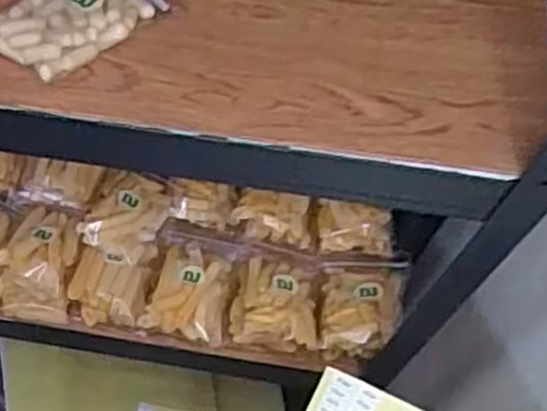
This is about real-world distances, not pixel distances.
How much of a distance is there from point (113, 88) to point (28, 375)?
0.75 metres

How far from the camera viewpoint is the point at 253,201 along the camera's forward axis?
3.041ft

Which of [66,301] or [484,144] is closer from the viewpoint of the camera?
[484,144]

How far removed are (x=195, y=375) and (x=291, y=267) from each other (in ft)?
1.26

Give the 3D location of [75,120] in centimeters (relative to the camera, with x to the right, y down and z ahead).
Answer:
(-14.7, -6.3, 55.2)

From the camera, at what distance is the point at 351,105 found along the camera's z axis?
0.60 m

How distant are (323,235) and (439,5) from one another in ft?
1.07

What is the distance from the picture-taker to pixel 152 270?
0.87 m

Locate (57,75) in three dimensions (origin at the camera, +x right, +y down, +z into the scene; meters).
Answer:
(-0.162, -0.097, 0.557)

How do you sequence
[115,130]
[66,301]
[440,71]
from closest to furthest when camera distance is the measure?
1. [115,130]
2. [440,71]
3. [66,301]

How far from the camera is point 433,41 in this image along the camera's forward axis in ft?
2.14

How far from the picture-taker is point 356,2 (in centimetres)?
66.5

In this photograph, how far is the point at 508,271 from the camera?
830 mm

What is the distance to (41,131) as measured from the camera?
560mm

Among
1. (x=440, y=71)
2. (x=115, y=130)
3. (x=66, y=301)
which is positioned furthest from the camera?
(x=66, y=301)

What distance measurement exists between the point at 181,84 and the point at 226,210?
364 mm

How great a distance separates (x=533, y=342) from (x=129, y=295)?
40.8 cm

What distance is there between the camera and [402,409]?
0.65 metres

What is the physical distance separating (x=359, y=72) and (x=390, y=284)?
1.098 ft

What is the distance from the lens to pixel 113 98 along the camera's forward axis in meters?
0.56

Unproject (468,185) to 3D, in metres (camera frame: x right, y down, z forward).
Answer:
(0.131, -0.010, 0.596)
